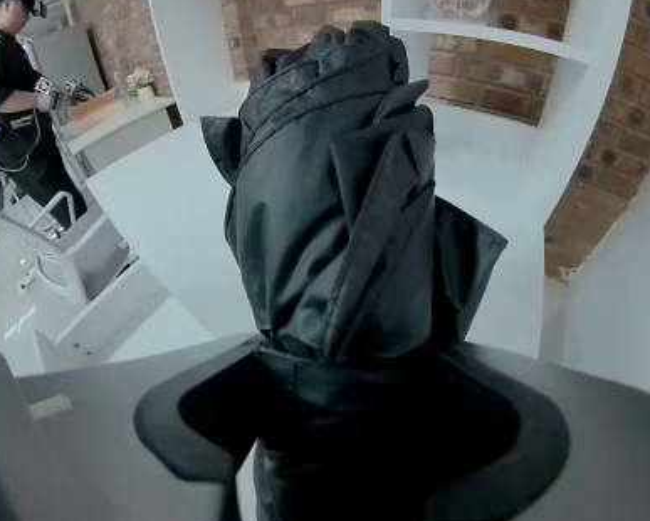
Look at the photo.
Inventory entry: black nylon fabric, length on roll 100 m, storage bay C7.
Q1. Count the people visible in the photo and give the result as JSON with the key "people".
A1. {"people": 1}

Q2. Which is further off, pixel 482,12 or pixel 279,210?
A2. Probably pixel 482,12.

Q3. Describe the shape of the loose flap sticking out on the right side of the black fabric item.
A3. The flap is pointed and roughly triangular.

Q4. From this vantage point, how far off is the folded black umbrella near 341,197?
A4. It's about 81 millimetres away.

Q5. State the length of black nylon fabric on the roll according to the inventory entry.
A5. The length on the roll is 100 m.

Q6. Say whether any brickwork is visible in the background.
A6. Yes, brickwork is visible in the background.

